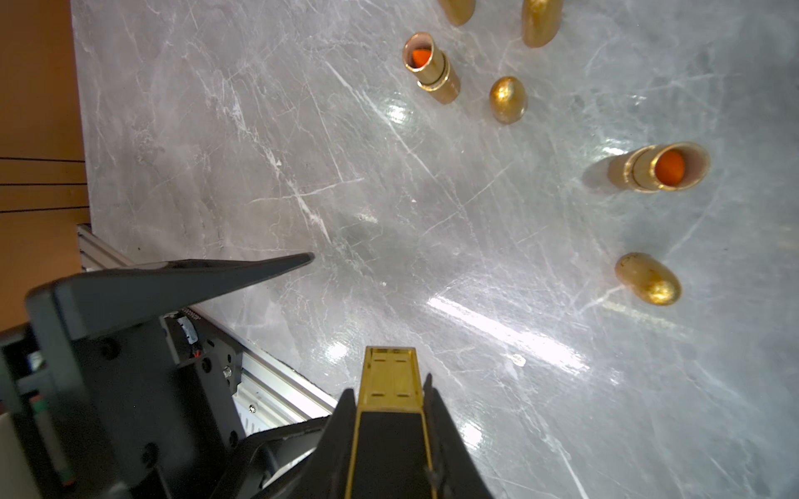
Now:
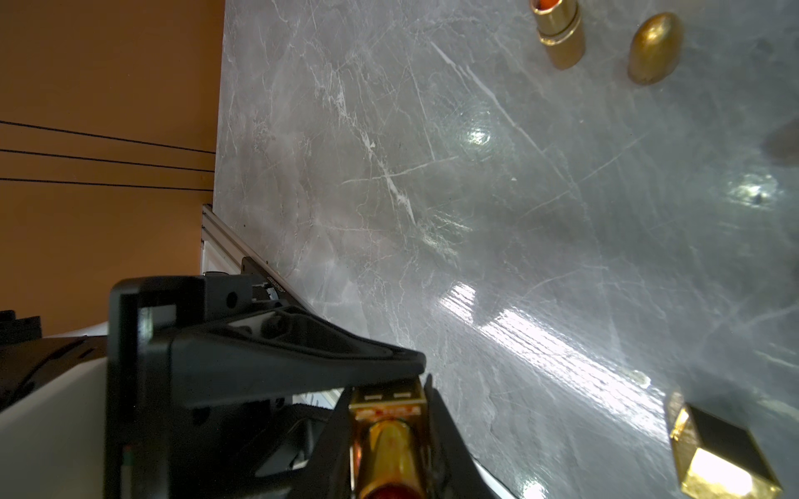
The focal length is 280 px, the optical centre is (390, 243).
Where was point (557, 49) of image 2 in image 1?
[435, 93]
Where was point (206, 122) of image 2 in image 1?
[65, 125]
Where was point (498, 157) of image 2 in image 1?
[399, 180]
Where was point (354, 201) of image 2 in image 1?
[266, 220]
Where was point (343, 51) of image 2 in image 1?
[232, 58]
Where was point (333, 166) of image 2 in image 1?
[238, 184]
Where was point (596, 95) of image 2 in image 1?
[472, 129]
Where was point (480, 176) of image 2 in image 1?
[385, 198]
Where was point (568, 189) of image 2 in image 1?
[457, 210]
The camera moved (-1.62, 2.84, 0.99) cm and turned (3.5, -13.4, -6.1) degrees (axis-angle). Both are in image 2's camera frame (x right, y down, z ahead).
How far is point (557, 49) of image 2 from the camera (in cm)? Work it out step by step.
Same point in image 1: (435, 93)
Lens distortion: small, but non-square pixels can throw off triangulation
Estimated depth ≈ 14.9 cm
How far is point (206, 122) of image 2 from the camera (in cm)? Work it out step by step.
Same point in image 1: (65, 125)
Lens distortion: small, but non-square pixels can throw off triangulation
Estimated depth ≈ 53.3 cm
